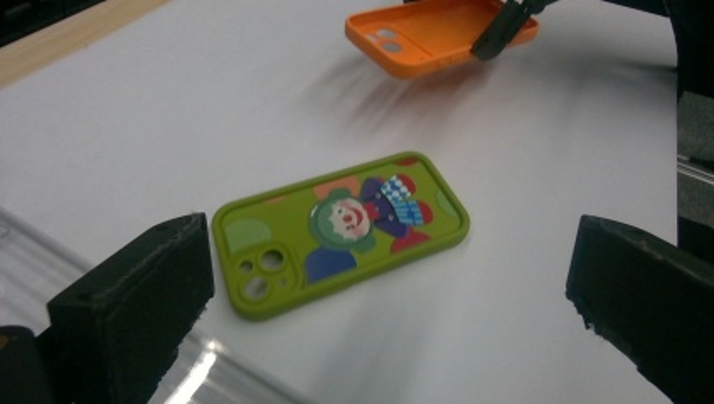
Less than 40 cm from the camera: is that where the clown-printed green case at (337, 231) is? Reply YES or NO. YES
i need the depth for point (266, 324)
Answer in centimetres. 19.7 cm
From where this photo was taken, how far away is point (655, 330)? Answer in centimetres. 6.8 cm
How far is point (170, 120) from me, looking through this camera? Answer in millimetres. 283 mm
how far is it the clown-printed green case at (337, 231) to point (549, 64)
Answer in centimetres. 29.6 cm
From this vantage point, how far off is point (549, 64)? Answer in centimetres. 36.6 cm
